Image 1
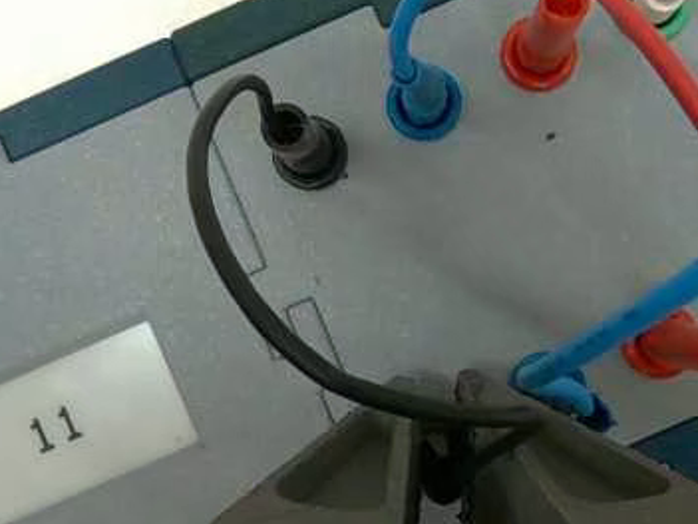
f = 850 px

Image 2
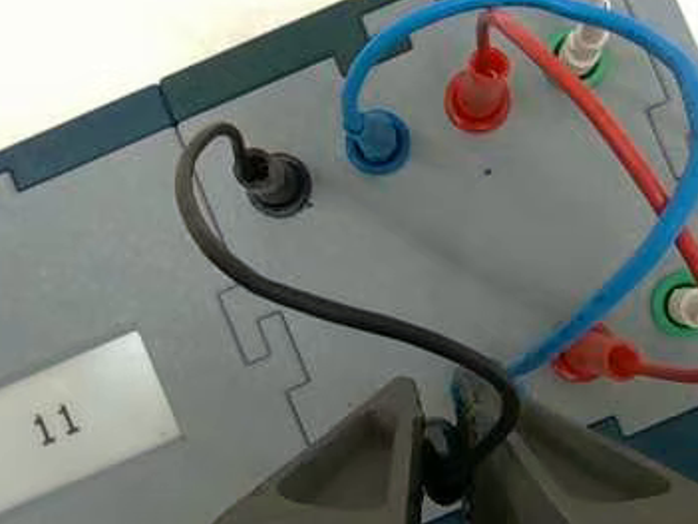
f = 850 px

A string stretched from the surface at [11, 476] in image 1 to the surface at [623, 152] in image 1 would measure 13 cm.
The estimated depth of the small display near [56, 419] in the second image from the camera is 19 cm.
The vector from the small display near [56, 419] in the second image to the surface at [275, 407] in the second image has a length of 5 cm.
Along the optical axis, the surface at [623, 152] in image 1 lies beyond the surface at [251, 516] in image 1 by 7 cm.
